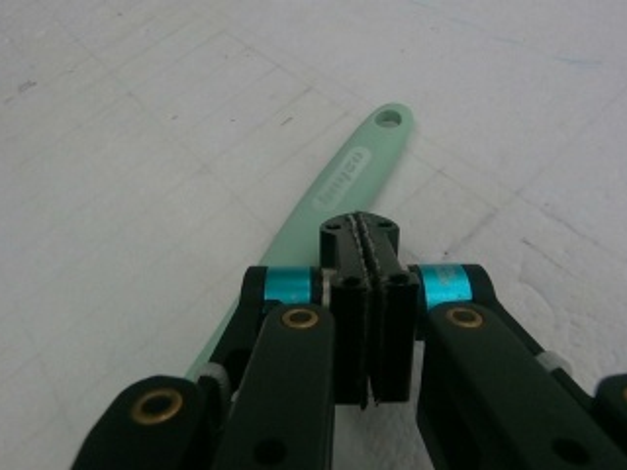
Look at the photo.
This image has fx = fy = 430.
Operator: Depth to the spatula located at x=332, y=192, please. Answer in a sentence.
Robot: The depth is 10.6 centimeters.
Operator: Does pixel x=263, y=232 or pixel x=545, y=339 sit farther from the camera? Answer in a sentence.
Robot: That would be pixel x=263, y=232.
Operator: Tell me which of pixel x=196, y=337 and pixel x=20, y=24 sits nearer to the lens. Tell me briefly.
Robot: Should be pixel x=196, y=337.
Operator: What's the camera's distance to pixel x=102, y=382? Answer in a sentence.
Robot: I'd say 10.6 centimeters.
Operator: How far from the camera would you say pixel x=320, y=220 is? Answer in a sentence.
Robot: I'd say 10.4 centimeters.
Operator: Pixel x=24, y=198 is how far from the camera? Answer in a sentence.
Robot: I'd estimate 14.7 centimeters.
